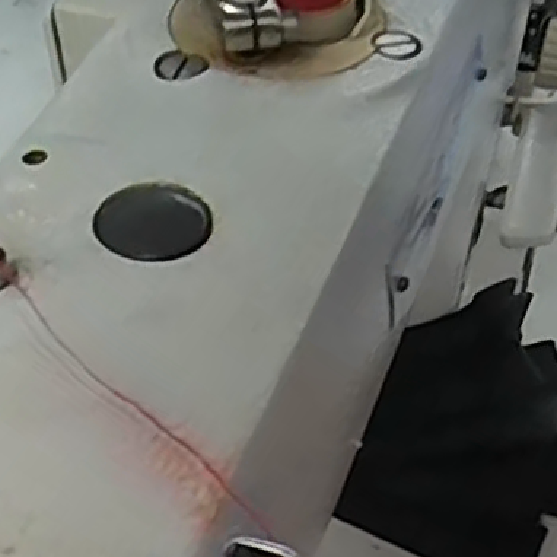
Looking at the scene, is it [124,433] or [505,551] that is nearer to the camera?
[124,433]

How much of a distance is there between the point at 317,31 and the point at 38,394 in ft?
0.364

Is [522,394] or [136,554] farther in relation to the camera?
[522,394]

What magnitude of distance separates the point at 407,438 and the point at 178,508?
0.245m

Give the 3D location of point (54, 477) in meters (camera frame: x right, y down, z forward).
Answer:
(-0.032, 0.028, 0.126)

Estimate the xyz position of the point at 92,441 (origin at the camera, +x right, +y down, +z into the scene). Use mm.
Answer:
(-27, 24, 130)

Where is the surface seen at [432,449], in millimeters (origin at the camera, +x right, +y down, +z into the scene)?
(62, 69, 357)

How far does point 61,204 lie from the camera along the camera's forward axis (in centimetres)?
16.7

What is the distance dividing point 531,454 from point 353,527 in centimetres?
7.8

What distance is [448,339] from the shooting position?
39.3 centimetres

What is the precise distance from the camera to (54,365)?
138 millimetres

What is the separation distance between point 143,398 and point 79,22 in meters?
0.174

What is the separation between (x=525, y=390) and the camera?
37.6cm

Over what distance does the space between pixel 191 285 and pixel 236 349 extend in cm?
1.5

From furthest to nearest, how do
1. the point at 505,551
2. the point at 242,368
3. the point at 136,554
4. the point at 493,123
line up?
the point at 493,123 > the point at 505,551 > the point at 242,368 > the point at 136,554

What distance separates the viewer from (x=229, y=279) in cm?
15.6

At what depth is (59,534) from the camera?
120 mm

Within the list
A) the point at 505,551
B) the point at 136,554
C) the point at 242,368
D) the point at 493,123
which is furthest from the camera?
the point at 493,123

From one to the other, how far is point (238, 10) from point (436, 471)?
0.223 meters

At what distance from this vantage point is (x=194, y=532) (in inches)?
4.95

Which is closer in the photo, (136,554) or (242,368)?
(136,554)

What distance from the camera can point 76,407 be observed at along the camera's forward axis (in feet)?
0.438

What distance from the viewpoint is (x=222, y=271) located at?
15.7 cm
